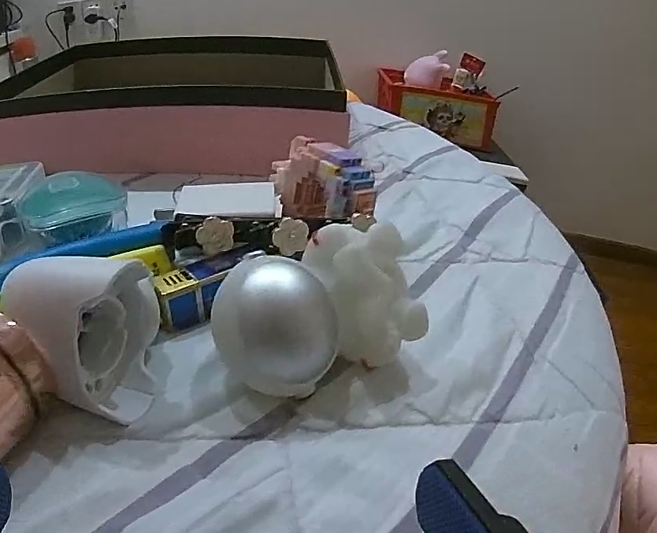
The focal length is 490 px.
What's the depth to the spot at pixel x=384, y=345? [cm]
16 cm
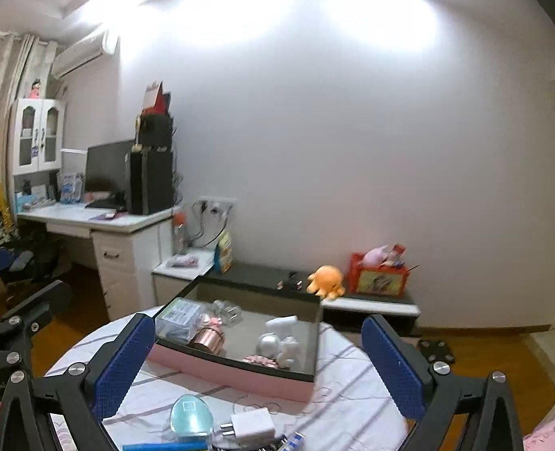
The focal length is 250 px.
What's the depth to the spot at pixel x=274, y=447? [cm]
20 cm
